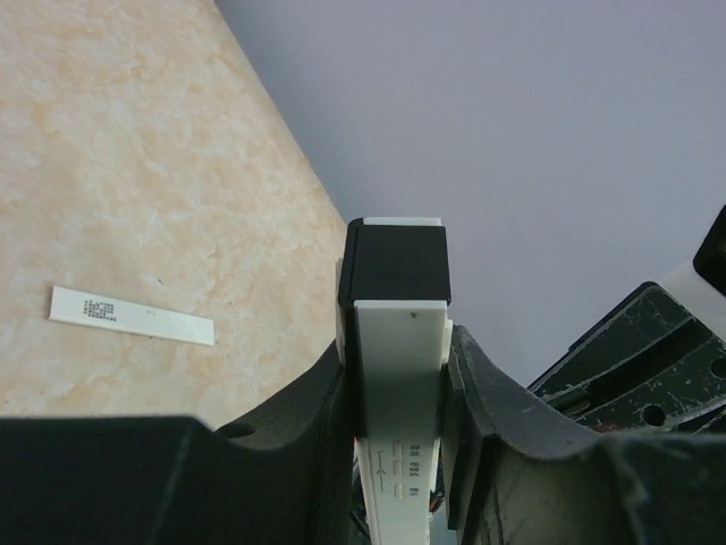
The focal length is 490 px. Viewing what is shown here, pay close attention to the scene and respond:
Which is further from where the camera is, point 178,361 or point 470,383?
point 178,361

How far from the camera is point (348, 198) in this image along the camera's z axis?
85.0 cm

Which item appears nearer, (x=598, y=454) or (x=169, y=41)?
(x=598, y=454)

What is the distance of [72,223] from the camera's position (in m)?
0.45

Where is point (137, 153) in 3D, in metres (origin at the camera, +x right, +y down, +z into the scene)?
(-0.236, -0.125, 0.537)

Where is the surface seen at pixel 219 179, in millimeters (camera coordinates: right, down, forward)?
(-175, -114, 622)

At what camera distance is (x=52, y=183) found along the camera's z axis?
1.477ft

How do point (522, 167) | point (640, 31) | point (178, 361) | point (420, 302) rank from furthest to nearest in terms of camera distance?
point (522, 167) > point (640, 31) > point (178, 361) > point (420, 302)

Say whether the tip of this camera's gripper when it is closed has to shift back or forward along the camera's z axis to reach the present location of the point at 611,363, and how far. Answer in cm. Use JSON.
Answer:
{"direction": "forward", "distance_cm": 4.1}

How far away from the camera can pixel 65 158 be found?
469mm

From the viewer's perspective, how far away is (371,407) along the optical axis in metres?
0.12

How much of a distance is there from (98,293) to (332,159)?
49.8 cm

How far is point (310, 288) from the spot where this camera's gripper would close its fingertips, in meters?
0.54

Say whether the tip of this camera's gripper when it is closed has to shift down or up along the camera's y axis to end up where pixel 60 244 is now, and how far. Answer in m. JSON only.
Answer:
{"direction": "up", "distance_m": 0.043}

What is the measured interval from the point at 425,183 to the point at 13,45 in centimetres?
54.6

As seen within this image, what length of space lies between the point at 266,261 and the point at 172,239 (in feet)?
0.42

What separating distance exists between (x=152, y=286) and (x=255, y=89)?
413mm

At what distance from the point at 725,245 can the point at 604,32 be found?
0.58m

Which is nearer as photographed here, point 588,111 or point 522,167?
point 588,111

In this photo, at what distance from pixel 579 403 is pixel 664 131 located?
632mm

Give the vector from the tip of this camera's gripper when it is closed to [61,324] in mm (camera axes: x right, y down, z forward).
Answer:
(-251, 22, 260)

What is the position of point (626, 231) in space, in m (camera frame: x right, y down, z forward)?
(0.405, -0.063, 0.717)

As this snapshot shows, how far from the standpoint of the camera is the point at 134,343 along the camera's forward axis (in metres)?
0.45

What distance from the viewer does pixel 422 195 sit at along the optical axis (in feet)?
2.70

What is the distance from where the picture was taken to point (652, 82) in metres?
0.64

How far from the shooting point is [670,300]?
0.640ft

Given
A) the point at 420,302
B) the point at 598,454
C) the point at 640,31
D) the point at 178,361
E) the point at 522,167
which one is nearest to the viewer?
the point at 598,454
